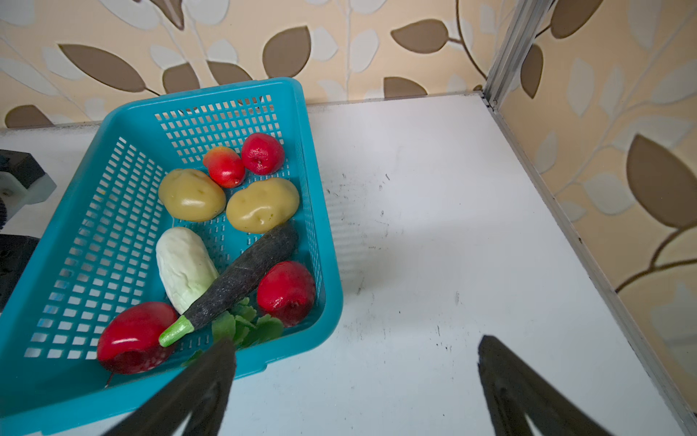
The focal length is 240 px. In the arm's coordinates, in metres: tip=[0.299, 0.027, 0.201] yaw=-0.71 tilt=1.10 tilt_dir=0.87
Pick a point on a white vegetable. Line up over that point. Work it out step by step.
White vegetable: pixel (185, 264)
Going straight down, the gripper lands at: (358, 384)
Offset right in the picture ≈ -0.189 m
Offset up in the picture ≈ 0.104 m
Picture right, in the arm's axes = (cos(yaw), sin(yaw)) = (cos(-0.71), sin(-0.71)) = (0.758, -0.652)
Picture up, in the arm's axes = (-sin(yaw), cos(yaw)) = (0.652, 0.758)
Move = offset right × picture right + offset up × picture up = -0.189 × (0.758, -0.652) + 0.104 × (0.652, 0.758) = (-0.075, 0.202) m
Goal = tip + move = (0.299, 0.027) + (-0.075, 0.202) = (0.224, 0.229) m
Distance to move = √((-0.075)² + 0.202²) = 0.215 m
Lined up to begin with (within 0.02 m)? 0.215 ≥ 0.02, so no
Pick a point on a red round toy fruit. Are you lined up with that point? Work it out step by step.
Red round toy fruit: pixel (262, 150)
Going straight down, the gripper lands at: (358, 384)
Offset right in the picture ≈ -0.134 m
Offset up in the picture ≈ 0.263 m
Picture right, in the arm's axes = (cos(yaw), sin(yaw)) = (cos(-0.71), sin(-0.71)) = (0.758, -0.652)
Picture up, in the arm's axes = (-sin(yaw), cos(yaw)) = (0.652, 0.758)
Move = offset right × picture right + offset up × picture up = -0.134 × (0.758, -0.652) + 0.263 × (0.652, 0.758) = (0.070, 0.287) m
Goal = tip + move = (0.299, 0.027) + (0.070, 0.287) = (0.369, 0.314) m
Distance to move = √(0.070² + 0.287²) = 0.295 m
Lined up (within 0.02 m)? 0.295 ≥ 0.02, so no
